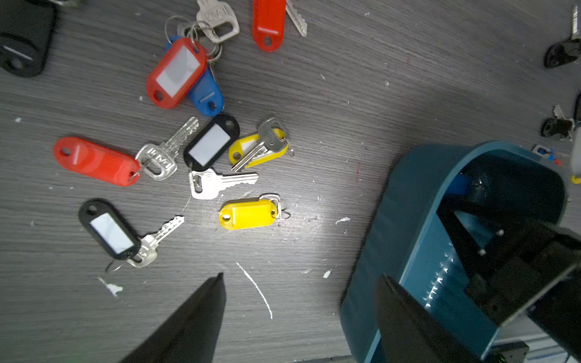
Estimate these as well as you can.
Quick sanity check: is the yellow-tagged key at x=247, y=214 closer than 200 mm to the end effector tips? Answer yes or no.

yes

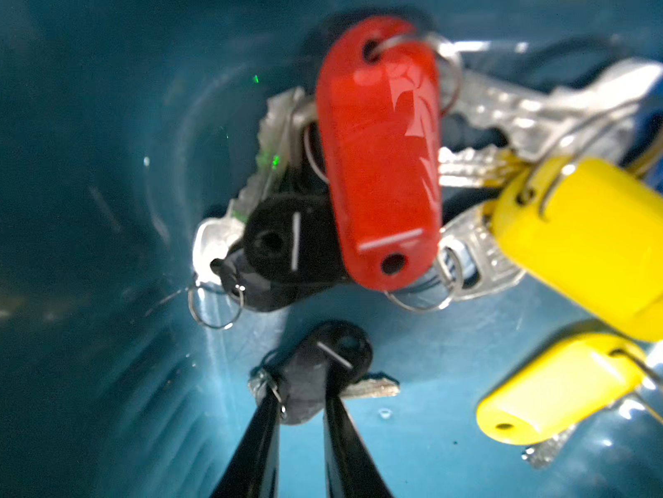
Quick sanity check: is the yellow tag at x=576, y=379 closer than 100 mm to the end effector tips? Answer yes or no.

yes

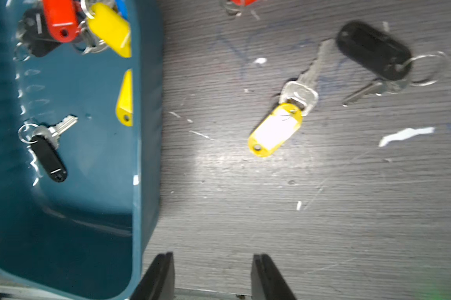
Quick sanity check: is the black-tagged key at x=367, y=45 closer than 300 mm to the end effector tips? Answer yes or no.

yes

